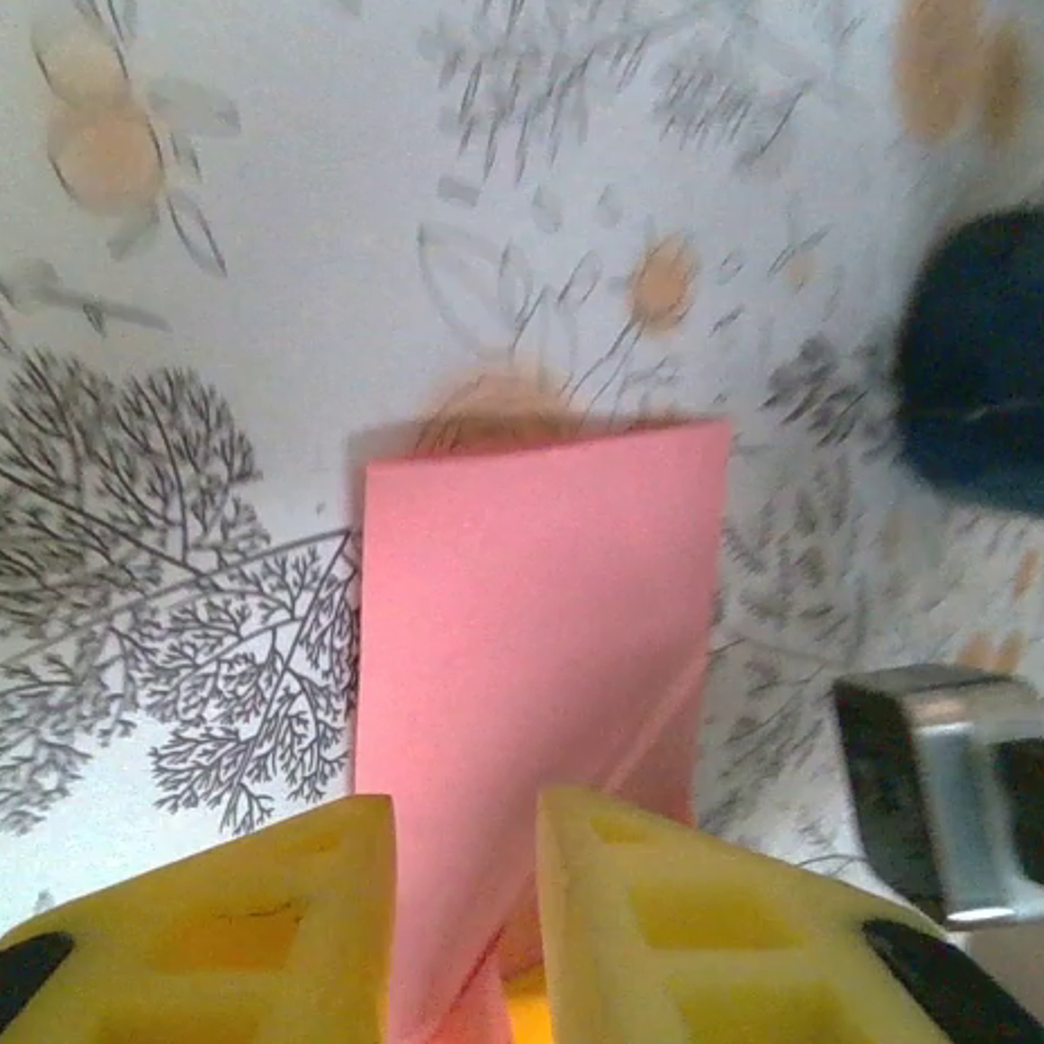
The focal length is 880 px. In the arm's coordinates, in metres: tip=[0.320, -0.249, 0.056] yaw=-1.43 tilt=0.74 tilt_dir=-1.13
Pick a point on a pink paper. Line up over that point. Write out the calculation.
Pink paper: pixel (541, 579)
Where the gripper would land: (256, 690)
Gap right in the picture ≈ 0.058 m
Gap up in the picture ≈ 0.004 m
Picture right, in the arm's axes = (cos(yaw), sin(yaw)) = (cos(-1.43), sin(-1.43)) = (0.140, -0.990)
Picture up, in the arm's axes = (-sin(yaw), cos(yaw)) = (0.990, 0.140)
Move = gap right × picture right + gap up × picture up = 0.058 × (0.140, -0.990) + 0.004 × (0.990, 0.140) = (0.012, -0.057) m
Goal = tip + move = (0.320, -0.249) + (0.012, -0.057) = (0.332, -0.306) m
Length of the move = √(0.012² + (-0.057)²) = 0.058 m
Lined up to begin with (within 0.02 m)? 0.058 ≥ 0.02, so no
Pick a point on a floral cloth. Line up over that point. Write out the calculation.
Floral cloth: pixel (106, 253)
Where the gripper would land: (256, 690)
Gap right in the picture ≈ -0.015 m
Gap up in the picture ≈ 0.062 m
Picture right, in the arm's axes = (cos(yaw), sin(yaw)) = (cos(-1.43), sin(-1.43)) = (0.140, -0.990)
Picture up, in the arm's axes = (-sin(yaw), cos(yaw)) = (0.990, 0.140)
Move = gap right × picture right + gap up × picture up = -0.015 × (0.140, -0.990) + 0.062 × (0.990, 0.140) = (0.059, 0.024) m
Goal = tip + move = (0.320, -0.249) + (0.059, 0.024) = (0.379, -0.225) m
Length of the move = √(0.059² + 0.024²) = 0.064 m
Lined up to begin with (within 0.02 m)? 0.064 ≥ 0.02, so no
